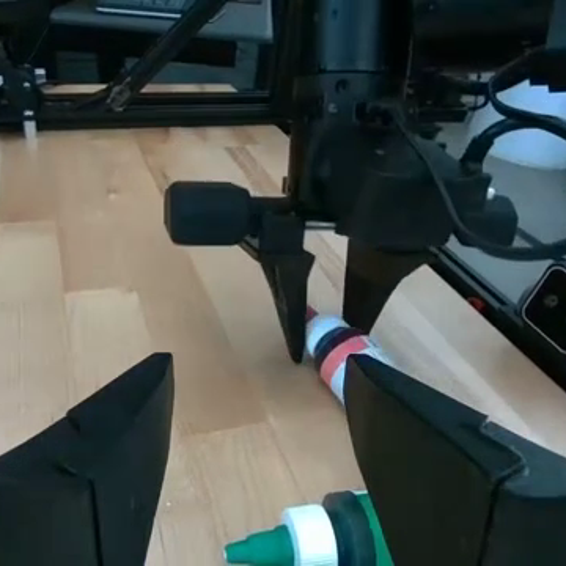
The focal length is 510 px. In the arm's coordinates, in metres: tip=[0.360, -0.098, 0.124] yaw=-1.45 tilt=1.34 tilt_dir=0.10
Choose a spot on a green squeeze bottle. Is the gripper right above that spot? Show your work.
Green squeeze bottle: at (329, 535)
Spot straight below the gripper: below the image
Gap right in the image ~ 0.043 m
Gap up in the image ~ 0.028 m
Image right, in the arm's axes = (cos(yaw), sin(yaw)) = (cos(-1.45), sin(-1.45)) = (0.121, -0.993)
Image up, in the arm's axes = (-sin(yaw), cos(yaw)) = (0.993, 0.121)
Move = gap right * image right + gap up * image up = 0.043 * (0.121, -0.993) + 0.028 * (0.993, 0.121) = (0.033, -0.039) m
Target = tip + move = (0.360, -0.098) + (0.033, -0.039) = (0.393, -0.137) m
Distance to move = sqrt(0.033**2 + (-0.039)**2) = 0.051 m
Lined up (within 0.02 m)? 0.051 >= 0.02, so no
